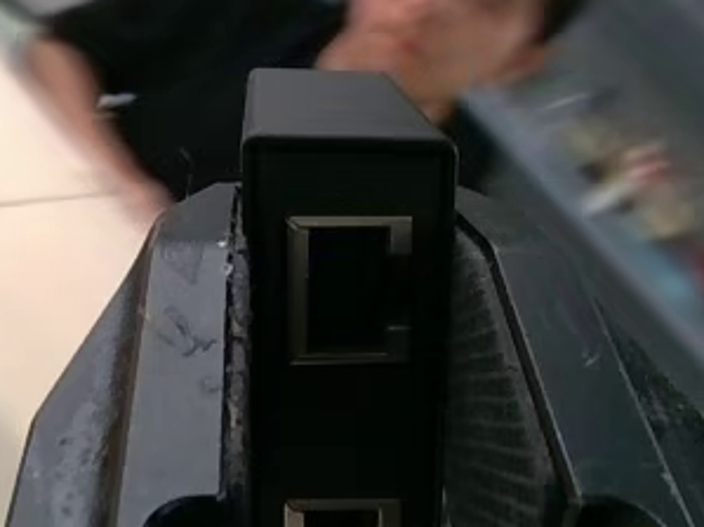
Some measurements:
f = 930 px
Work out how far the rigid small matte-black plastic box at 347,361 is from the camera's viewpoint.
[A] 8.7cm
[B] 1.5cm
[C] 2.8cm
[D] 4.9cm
A
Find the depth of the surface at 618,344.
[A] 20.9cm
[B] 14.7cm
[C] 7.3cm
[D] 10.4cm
C
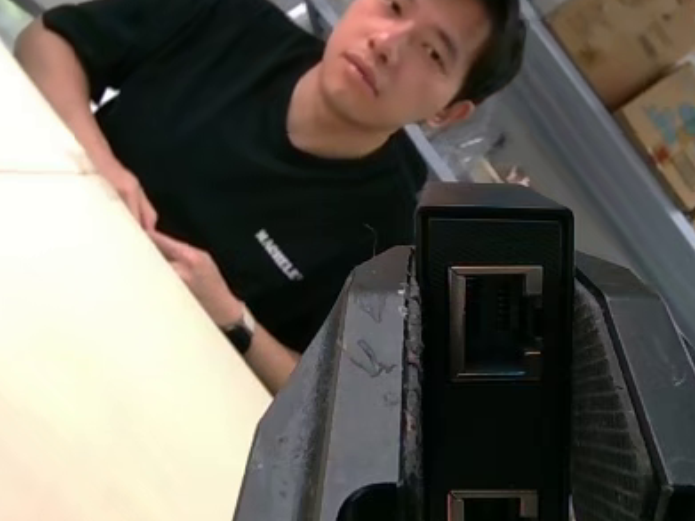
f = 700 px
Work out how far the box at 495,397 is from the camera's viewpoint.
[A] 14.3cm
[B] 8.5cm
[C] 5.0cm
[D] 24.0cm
B
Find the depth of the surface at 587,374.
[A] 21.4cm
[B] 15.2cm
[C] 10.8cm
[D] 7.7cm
D
